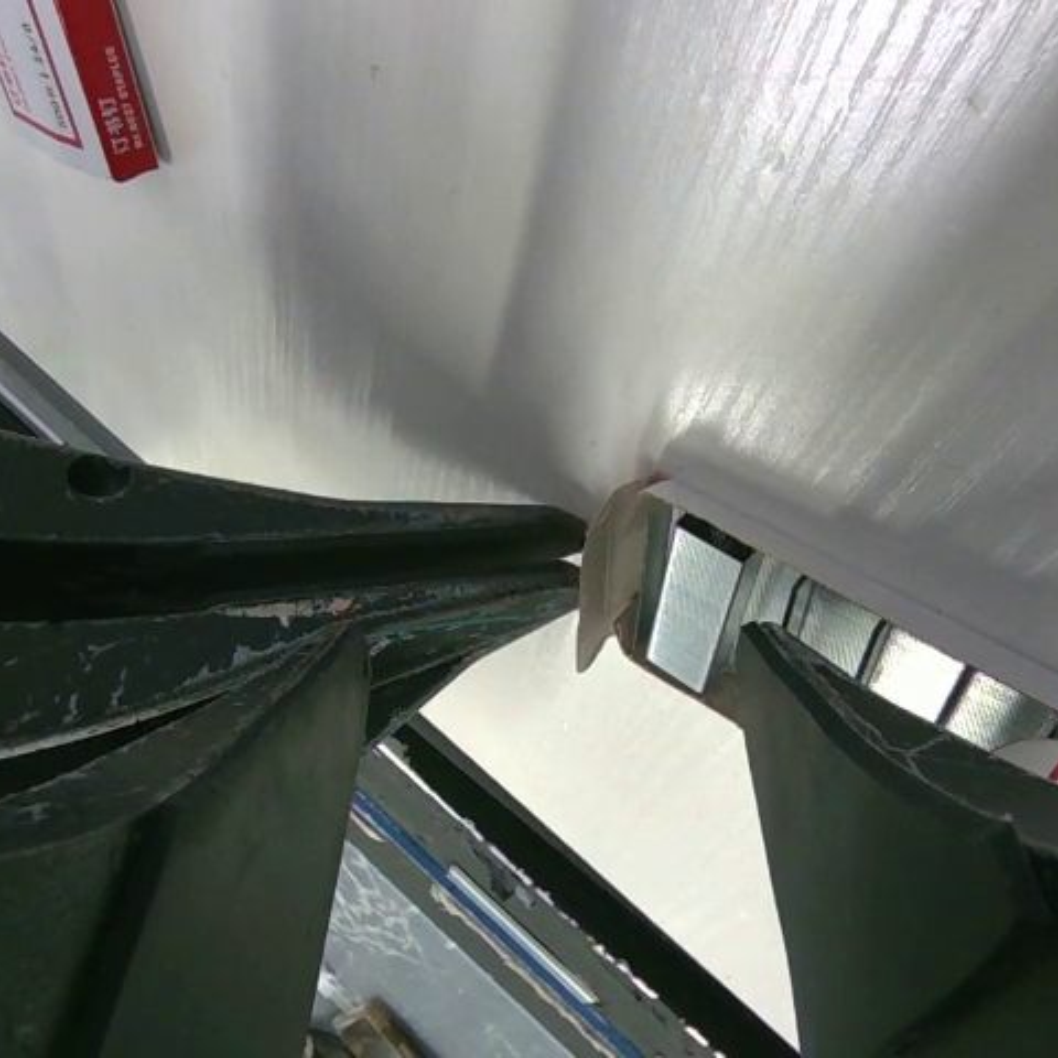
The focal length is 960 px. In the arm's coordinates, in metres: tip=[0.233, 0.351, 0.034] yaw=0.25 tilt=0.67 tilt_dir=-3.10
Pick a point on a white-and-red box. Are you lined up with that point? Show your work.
White-and-red box: pixel (54, 42)
Where the gripper would land if lowered vertically: (648, 542)
Error right in the image ≈ -0.124 m
Error up in the image ≈ 0.063 m
Image right, in the arm's axes = (cos(yaw), sin(yaw)) = (cos(0.25), sin(0.25)) = (0.969, 0.247)
Image up, in the arm's axes = (-sin(yaw), cos(yaw)) = (-0.247, 0.969)
Move = error right × image right + error up × image up = -0.124 × (0.969, 0.247) + 0.063 × (-0.247, 0.969) = (-0.136, 0.030) m
Goal = tip + move = (0.233, 0.351) + (-0.136, 0.030) = (0.097, 0.381) m
Distance to move = √((-0.136)² + 0.030²) = 0.139 m
Lined up (within 0.02 m)? 0.139 ≥ 0.02, so no
